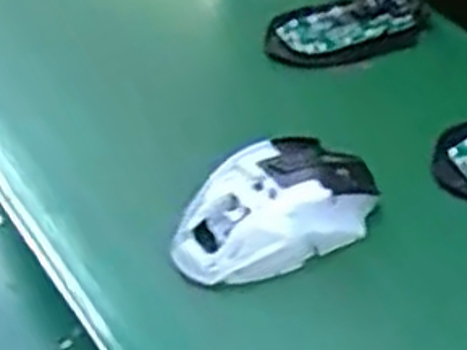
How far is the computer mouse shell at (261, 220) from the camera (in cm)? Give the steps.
Edge pixels: (170, 256), (367, 165)
Real size ≈ 11.1 cm
Size in the image = √((367 − 170)² + (256 − 165)²) = 217 px
Focal length ≈ 1030 px
Distance from the camera = focal length × real size / size in the image = 1030 × 11.1 / 217 = 52.7 cm
